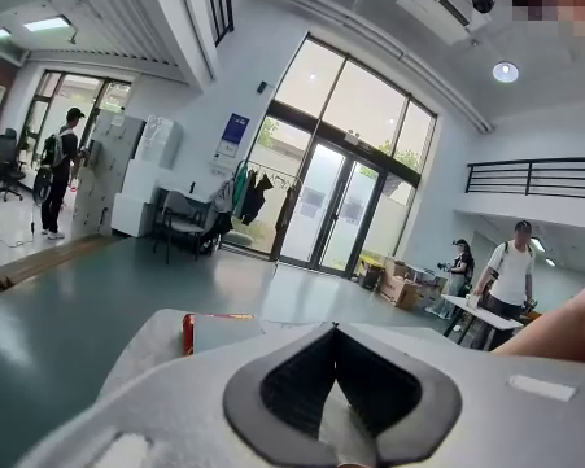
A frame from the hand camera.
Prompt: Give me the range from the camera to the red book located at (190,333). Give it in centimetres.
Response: ~37.0 centimetres

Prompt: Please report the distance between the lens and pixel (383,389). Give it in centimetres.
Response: ~8.1 centimetres

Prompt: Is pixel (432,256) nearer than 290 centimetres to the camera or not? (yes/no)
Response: no

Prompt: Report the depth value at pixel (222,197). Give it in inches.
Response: ~111.5 inches

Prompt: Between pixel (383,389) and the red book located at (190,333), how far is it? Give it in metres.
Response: ~0.406 metres

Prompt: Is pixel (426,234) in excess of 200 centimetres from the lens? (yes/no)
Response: yes

